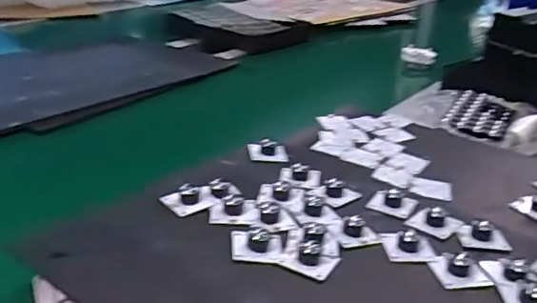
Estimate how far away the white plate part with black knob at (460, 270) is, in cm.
47.4
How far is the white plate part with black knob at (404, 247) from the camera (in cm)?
50.1
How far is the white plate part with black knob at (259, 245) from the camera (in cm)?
48.0
